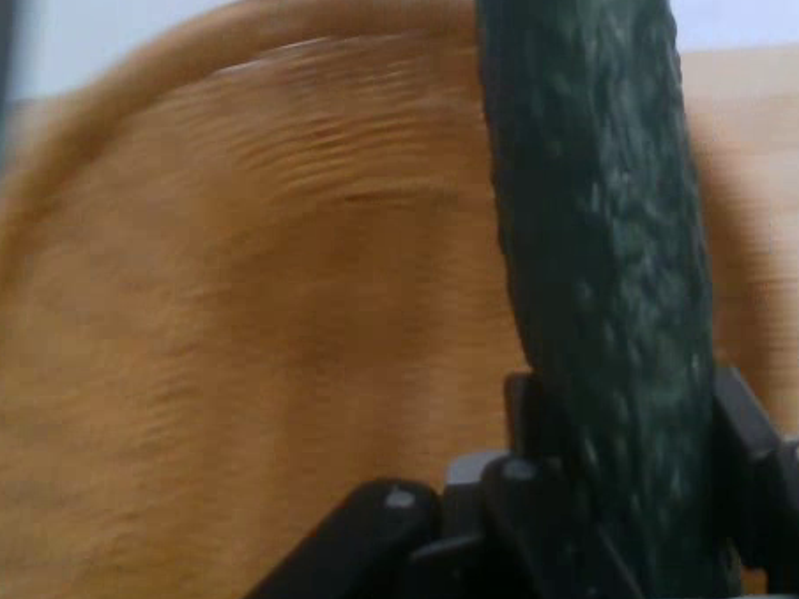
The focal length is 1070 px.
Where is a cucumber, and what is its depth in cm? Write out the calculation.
Location: (580, 68)
Opposite edges: (498, 225), (698, 201)
Apparent span = sqrt((698 - 498)^2 + (225 - 201)^2) = 201 px
Physical span: about 3.0 cm
Distance from the camera = focal length * physical span / apparent span = 1070 * 3.0 / 201 = 16.0 cm
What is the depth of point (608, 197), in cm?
15.1
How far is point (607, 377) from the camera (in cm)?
15.1
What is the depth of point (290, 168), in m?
0.399
